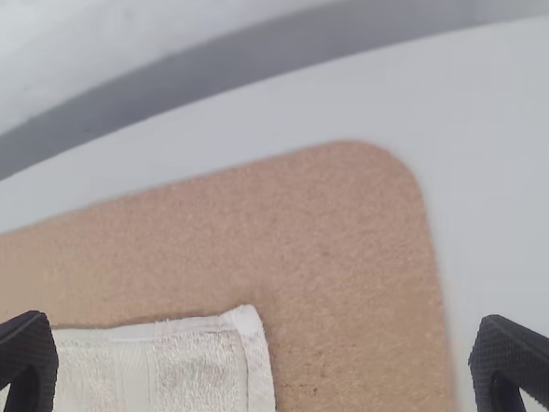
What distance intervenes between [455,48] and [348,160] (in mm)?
99

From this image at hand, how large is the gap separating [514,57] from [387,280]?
15.6cm

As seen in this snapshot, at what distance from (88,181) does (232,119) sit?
0.117 meters

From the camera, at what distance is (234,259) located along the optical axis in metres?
0.263

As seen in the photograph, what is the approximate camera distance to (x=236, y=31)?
439 millimetres

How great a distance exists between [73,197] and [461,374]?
0.280 metres

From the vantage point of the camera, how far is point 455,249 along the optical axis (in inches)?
8.99

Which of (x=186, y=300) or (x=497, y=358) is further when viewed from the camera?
(x=186, y=300)

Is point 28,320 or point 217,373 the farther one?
point 217,373

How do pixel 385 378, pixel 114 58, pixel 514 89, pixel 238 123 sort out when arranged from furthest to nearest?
pixel 114 58, pixel 238 123, pixel 514 89, pixel 385 378

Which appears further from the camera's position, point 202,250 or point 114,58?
point 114,58

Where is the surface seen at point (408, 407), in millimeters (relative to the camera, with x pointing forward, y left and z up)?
(202, -59, -88)

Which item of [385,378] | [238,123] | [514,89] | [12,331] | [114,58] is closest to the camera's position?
[12,331]

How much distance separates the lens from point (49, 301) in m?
0.304

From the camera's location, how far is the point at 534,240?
21.4 centimetres

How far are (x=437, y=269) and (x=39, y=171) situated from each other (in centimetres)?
30.8

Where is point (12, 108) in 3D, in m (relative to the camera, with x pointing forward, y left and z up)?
(0.520, 0.307, 0.117)

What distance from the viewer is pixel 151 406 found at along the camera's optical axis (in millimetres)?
246

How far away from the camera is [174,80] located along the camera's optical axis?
499 millimetres

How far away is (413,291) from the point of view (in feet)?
0.736

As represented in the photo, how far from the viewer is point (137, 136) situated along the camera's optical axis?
0.342m

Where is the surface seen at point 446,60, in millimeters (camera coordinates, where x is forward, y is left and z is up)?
(275, -100, 86)

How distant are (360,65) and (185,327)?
0.590 feet
